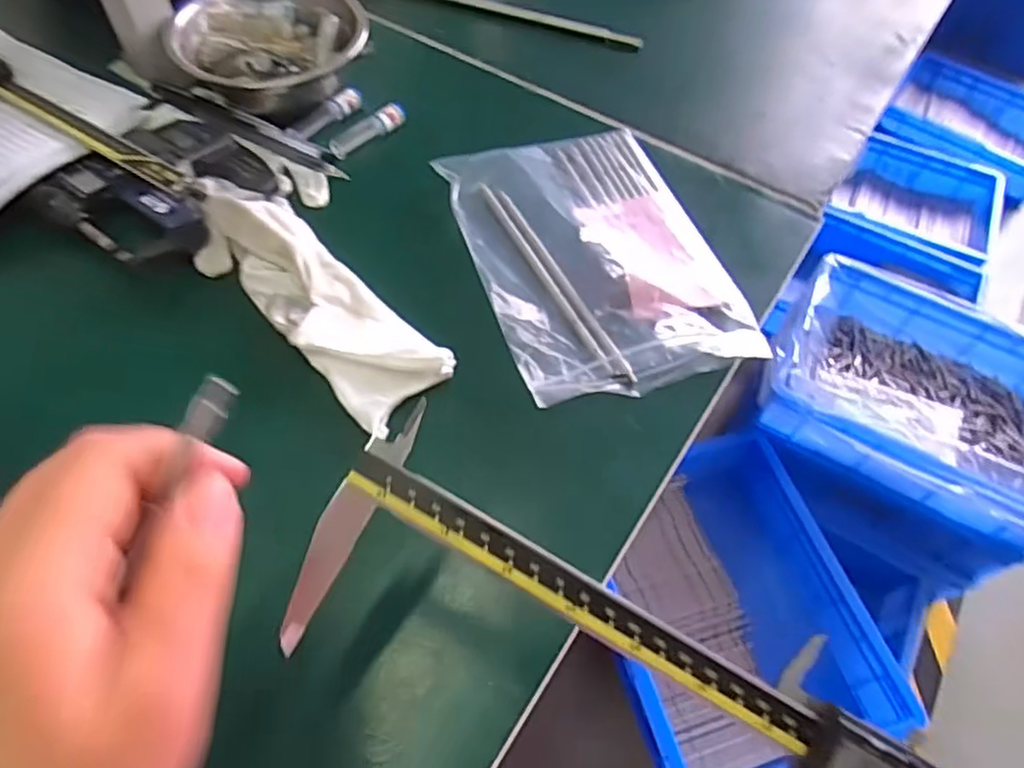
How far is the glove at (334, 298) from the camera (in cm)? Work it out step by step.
Edge pixels: (199, 180), (422, 392)
Actual size ~ 17.2 cm
Apparent size = sqrt((422 - 199)**2 + (392 - 180)**2) = 308 px
Focal length ~ 670 px
Distance = focal length * actual size / apparent size = 670 * 17.2 / 308 = 37.4 cm
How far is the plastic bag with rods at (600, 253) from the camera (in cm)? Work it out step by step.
Edge pixels: (550, 141), (656, 389)
Actual size ~ 16.4 cm
Apparent size = sqrt((656 - 550)**2 + (389 - 141)**2) = 270 px
Distance = focal length * actual size / apparent size = 670 * 16.4 / 270 = 40.7 cm
